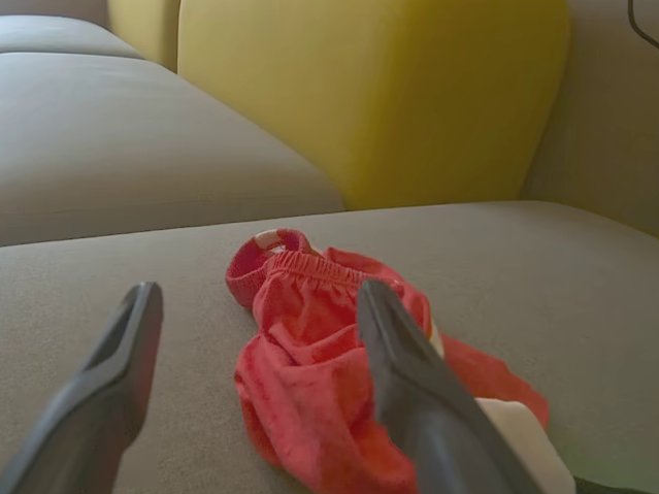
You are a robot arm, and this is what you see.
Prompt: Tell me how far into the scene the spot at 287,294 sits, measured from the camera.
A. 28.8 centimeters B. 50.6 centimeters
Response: A. 28.8 centimeters

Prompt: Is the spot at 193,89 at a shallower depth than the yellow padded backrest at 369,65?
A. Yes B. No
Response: B. No

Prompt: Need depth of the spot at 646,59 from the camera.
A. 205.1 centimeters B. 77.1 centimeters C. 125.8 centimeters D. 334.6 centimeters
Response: B. 77.1 centimeters

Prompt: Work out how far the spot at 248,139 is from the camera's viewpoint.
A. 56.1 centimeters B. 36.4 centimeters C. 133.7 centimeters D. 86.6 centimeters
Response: D. 86.6 centimeters

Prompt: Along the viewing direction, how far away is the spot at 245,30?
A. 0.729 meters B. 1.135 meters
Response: B. 1.135 meters

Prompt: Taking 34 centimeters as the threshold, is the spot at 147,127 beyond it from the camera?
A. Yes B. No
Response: A. Yes

